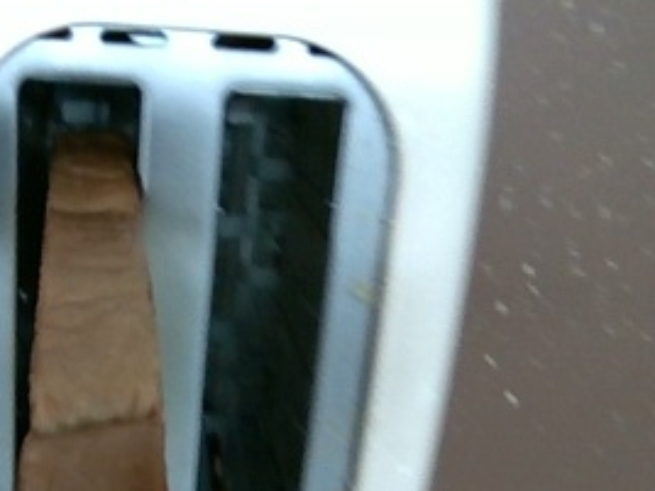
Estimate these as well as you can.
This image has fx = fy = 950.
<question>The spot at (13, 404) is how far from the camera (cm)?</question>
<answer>around 20.2 centimetres</answer>
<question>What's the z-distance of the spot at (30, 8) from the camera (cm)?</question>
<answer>around 17.7 centimetres</answer>
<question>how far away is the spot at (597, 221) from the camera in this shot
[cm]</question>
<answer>around 38.5 centimetres</answer>
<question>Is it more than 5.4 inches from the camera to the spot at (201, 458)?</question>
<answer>yes</answer>
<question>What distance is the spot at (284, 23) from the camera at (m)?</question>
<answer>around 0.189 metres</answer>
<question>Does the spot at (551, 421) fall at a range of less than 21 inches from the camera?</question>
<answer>yes</answer>
